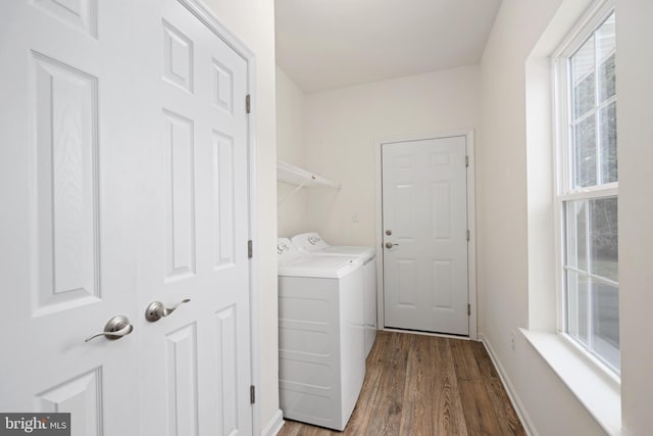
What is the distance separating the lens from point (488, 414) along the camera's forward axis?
1726 mm

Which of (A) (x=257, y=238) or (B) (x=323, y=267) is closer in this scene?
(A) (x=257, y=238)

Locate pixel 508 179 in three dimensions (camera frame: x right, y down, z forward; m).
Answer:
(1.24, -0.26, 1.92)

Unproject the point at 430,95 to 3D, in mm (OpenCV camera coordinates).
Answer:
(1063, -1257, 2910)

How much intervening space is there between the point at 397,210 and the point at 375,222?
0.26 meters

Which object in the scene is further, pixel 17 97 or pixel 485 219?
pixel 485 219

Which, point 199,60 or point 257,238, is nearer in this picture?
point 199,60

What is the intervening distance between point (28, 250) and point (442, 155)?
9.83 feet

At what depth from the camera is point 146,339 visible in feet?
2.97

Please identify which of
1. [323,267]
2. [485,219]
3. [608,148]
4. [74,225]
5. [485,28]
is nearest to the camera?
[74,225]

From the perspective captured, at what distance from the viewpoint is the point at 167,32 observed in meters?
1.01

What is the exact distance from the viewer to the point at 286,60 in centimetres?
270

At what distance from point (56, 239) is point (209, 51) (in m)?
0.91

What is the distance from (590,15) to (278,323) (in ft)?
6.89

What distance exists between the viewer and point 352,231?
3.17 metres

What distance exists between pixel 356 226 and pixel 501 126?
1.63 metres

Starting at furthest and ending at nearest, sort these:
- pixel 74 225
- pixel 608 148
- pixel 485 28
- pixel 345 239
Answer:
1. pixel 345 239
2. pixel 485 28
3. pixel 608 148
4. pixel 74 225

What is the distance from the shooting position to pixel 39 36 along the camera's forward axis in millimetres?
661

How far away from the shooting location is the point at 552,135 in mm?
1560

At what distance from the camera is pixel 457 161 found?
284 cm

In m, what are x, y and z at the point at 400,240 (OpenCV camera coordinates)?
(0.79, 0.24, 3.02)

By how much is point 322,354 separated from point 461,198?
2.06 m

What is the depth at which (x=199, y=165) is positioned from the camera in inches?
44.3
